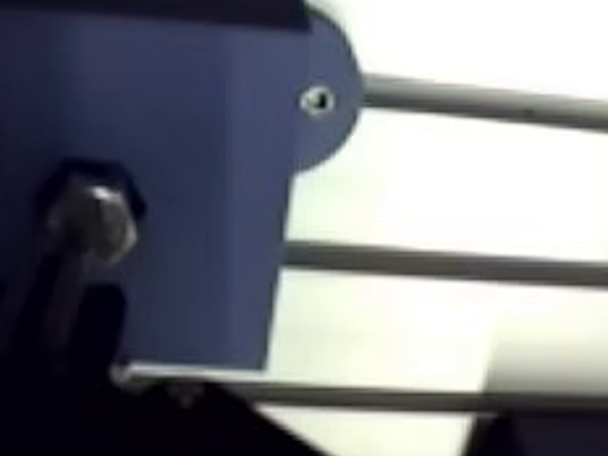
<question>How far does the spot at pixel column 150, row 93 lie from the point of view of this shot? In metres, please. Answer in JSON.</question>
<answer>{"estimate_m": 0.175}</answer>
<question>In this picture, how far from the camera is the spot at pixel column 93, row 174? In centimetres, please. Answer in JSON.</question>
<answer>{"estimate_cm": 17.7}</answer>
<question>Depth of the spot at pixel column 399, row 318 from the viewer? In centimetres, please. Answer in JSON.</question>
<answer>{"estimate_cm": 29.1}</answer>
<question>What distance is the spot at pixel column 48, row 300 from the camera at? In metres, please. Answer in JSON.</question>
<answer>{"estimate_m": 0.155}</answer>
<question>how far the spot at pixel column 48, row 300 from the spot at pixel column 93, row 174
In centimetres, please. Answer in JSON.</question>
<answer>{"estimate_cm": 3.1}</answer>
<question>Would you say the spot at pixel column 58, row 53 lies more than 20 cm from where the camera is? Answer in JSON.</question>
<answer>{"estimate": false}</answer>
